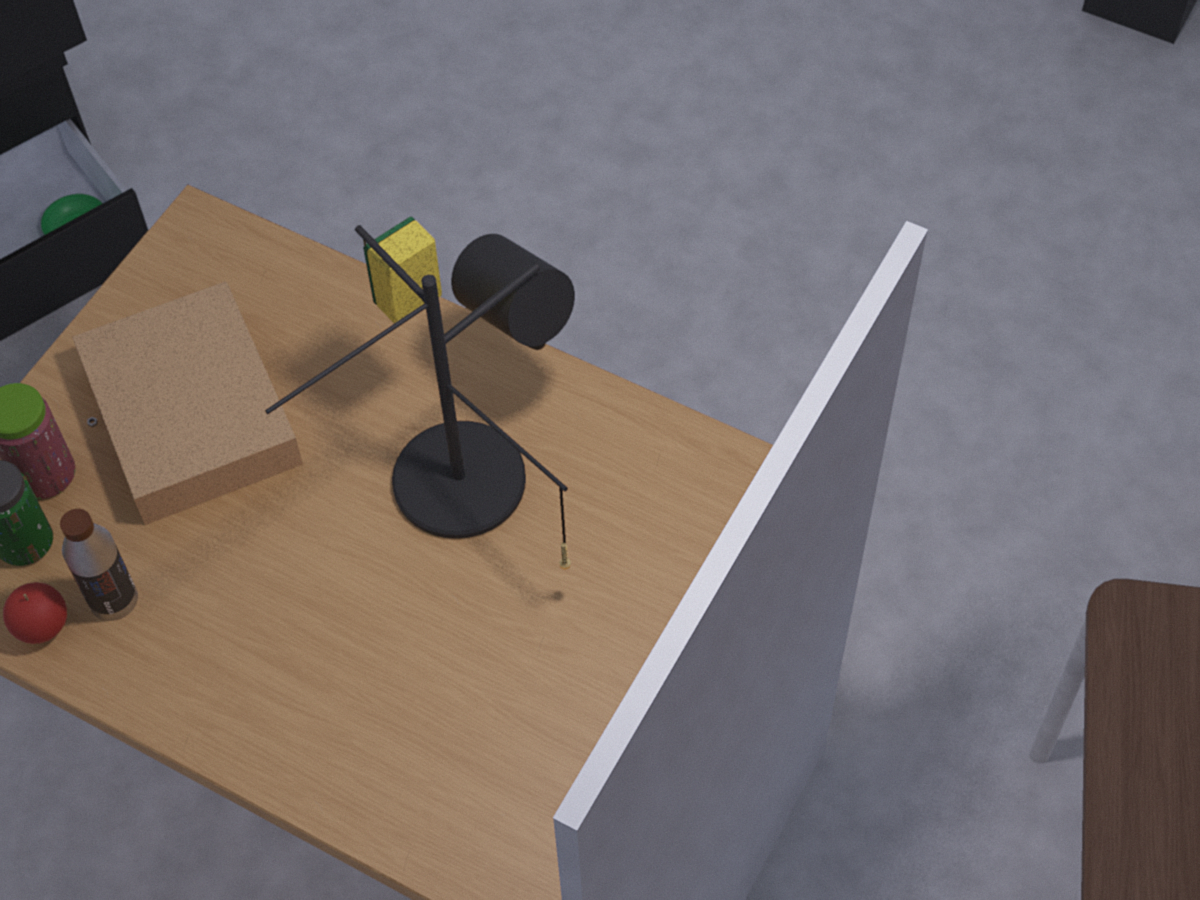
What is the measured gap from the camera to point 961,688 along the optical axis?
2.712m

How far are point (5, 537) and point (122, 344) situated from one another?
0.851ft

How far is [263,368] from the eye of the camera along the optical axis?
6.877 feet

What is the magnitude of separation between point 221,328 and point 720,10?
1.555m

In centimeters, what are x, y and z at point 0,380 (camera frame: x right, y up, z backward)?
(-92.5, 10.7, -301.7)

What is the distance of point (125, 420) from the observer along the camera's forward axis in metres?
2.064

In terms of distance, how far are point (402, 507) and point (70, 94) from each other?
1.325m

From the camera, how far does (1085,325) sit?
3.034 m

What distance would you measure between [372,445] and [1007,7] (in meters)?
1.774

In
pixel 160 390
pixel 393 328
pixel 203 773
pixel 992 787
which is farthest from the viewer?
pixel 992 787

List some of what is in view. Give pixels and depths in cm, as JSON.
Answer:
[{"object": "bottle", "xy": [97, 566], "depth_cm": 190.8}, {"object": "sponge", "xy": [411, 258], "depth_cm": 185.9}]

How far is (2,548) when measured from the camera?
6.560ft

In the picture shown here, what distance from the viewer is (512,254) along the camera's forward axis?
193.5 cm

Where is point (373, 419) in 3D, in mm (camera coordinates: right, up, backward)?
(-246, 33, -2124)

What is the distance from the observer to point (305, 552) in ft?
6.686

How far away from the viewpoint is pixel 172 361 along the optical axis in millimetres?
2103

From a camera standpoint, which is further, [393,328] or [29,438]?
[29,438]
